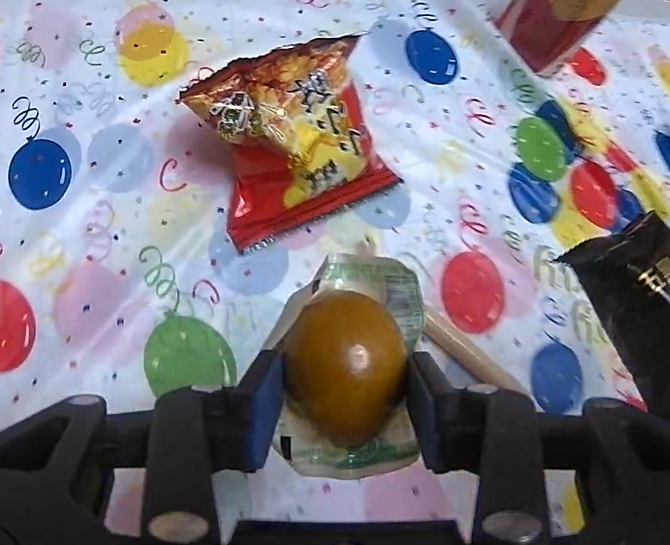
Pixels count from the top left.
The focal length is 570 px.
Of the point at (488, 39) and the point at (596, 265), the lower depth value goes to the point at (596, 265).
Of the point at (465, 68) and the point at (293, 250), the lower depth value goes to the point at (293, 250).
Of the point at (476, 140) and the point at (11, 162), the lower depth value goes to the point at (11, 162).
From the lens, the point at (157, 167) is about 0.305 metres away.
